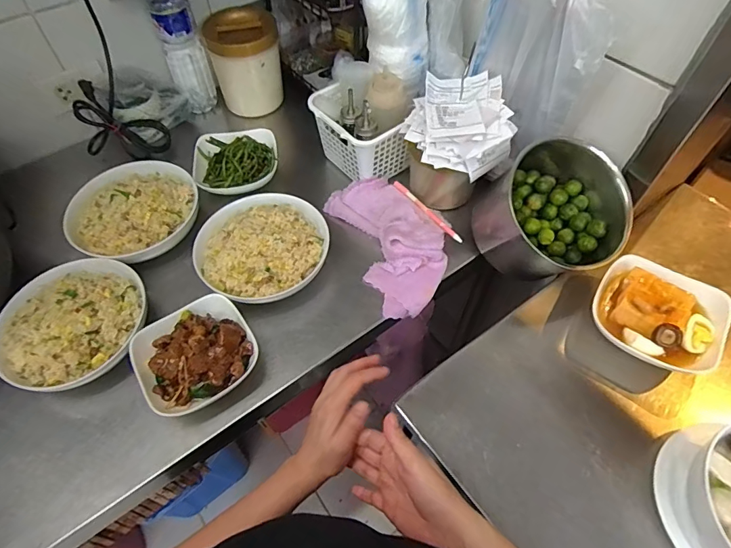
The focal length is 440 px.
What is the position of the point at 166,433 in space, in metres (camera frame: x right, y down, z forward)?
(-0.251, 0.201, 0.545)

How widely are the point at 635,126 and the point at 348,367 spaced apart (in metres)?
0.521

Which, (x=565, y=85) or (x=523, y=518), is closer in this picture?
(x=523, y=518)

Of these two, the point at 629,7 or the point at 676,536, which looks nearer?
the point at 676,536

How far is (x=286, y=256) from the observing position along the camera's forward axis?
645mm

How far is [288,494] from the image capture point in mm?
452

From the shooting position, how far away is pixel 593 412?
1.860 ft

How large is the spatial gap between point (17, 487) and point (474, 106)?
76.9 centimetres

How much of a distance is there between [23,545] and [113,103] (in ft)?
2.237

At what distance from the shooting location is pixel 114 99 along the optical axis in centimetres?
77.0

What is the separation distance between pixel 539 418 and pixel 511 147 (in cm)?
39.0

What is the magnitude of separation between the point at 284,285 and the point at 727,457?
21.49 inches

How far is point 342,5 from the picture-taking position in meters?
0.691

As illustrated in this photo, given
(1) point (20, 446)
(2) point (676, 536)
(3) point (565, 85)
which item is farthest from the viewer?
(3) point (565, 85)

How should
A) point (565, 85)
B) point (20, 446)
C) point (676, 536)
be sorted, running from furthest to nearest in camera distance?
point (565, 85)
point (20, 446)
point (676, 536)

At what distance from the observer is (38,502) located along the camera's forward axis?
0.493 m

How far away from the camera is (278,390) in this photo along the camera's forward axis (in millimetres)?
576

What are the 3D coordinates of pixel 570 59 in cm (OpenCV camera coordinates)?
(26.7, -28.0, 59.2)

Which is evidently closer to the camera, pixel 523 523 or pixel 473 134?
pixel 523 523

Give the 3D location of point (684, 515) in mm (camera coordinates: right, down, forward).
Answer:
(335, 255, 483)

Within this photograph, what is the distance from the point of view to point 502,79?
0.661 m

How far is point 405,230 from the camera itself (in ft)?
2.210

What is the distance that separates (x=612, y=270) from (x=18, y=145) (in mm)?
976
